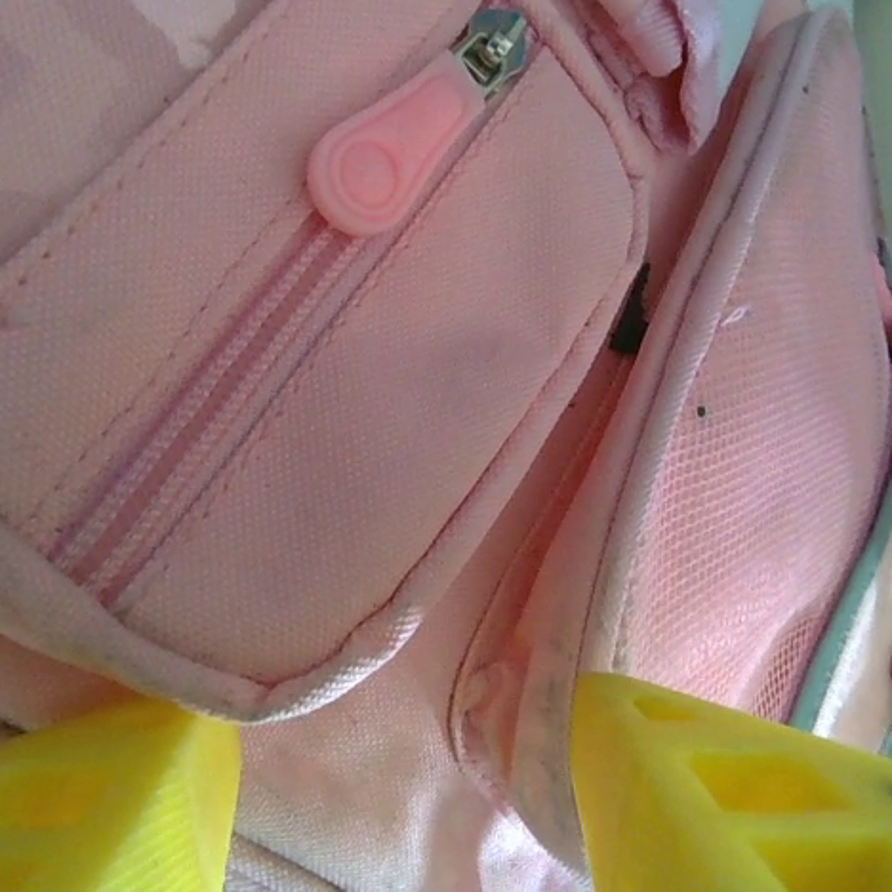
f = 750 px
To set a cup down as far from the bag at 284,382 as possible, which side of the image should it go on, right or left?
Right
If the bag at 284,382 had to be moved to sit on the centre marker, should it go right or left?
Right
